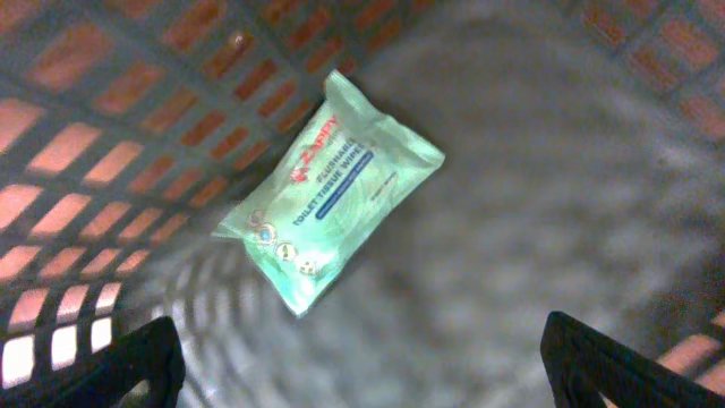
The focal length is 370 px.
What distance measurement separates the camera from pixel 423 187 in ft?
0.76

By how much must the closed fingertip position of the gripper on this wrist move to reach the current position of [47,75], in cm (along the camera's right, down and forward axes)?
(-10.1, -7.6, 2.2)

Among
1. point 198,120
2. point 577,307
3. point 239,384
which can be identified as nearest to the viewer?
point 198,120

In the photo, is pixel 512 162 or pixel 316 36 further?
pixel 512 162

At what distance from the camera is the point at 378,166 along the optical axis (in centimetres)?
21.3

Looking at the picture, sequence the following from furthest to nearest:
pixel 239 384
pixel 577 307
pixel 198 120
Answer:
pixel 239 384
pixel 577 307
pixel 198 120

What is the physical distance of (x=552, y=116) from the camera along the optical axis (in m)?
0.22

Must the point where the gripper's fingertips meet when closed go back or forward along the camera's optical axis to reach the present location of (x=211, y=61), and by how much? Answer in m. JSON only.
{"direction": "forward", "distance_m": 0.060}

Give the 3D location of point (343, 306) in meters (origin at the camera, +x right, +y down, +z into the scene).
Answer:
(-0.012, 0.065, 0.234)

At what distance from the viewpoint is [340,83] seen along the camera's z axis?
0.736ft

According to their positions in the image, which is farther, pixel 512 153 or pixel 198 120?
pixel 512 153

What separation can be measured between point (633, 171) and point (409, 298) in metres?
0.15

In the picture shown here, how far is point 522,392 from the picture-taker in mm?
211

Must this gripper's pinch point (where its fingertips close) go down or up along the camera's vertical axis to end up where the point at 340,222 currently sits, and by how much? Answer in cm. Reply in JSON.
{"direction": "up", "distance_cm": 2.3}

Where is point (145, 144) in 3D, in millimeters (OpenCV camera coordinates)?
(-100, -28, 167)

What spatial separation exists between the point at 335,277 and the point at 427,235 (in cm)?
6.4

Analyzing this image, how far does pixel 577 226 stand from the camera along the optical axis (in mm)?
213

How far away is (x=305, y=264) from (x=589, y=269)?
0.16 meters

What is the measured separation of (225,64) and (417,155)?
4.58 inches

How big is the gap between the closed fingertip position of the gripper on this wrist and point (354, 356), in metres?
0.15

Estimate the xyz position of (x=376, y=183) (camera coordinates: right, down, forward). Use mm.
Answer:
(8, -13, 213)

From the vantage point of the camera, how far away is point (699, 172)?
0.20m

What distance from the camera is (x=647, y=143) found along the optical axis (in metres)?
0.21

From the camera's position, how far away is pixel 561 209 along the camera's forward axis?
215 millimetres

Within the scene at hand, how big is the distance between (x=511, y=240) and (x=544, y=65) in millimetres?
108

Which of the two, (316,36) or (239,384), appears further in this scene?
(239,384)

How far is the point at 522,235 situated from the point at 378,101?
122mm
